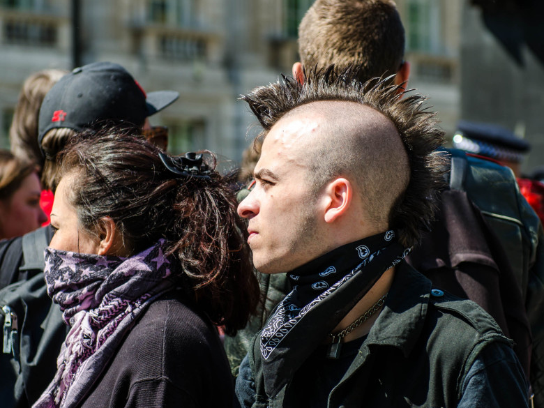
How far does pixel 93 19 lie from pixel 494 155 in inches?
1089

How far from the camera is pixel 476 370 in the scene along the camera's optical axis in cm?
332

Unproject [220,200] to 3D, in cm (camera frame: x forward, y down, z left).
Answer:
(481, -1, 16)

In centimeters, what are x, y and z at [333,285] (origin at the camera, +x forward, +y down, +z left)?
(368, 19, -14)

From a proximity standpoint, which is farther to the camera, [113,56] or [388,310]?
[113,56]

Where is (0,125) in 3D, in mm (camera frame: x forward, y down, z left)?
(34193, -1696, 5844)

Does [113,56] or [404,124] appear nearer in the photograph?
[404,124]

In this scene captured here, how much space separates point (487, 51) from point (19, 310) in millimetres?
12626

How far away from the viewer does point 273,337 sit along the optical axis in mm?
3731

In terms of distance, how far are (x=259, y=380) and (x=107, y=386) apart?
0.41m

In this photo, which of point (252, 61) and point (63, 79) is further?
point (252, 61)

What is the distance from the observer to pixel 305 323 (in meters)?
3.63

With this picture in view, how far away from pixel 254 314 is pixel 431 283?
1.14 meters

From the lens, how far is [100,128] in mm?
5599

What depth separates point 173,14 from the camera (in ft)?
129

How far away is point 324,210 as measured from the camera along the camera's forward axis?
377cm

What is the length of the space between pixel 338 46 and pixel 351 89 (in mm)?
1242

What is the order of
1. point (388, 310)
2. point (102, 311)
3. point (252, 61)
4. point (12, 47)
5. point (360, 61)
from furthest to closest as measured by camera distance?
point (252, 61)
point (12, 47)
point (360, 61)
point (102, 311)
point (388, 310)

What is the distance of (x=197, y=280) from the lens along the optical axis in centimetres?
450

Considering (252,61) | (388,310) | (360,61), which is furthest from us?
(252,61)

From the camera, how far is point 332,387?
364cm

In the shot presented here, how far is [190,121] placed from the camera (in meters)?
39.2

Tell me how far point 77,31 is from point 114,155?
13483 mm
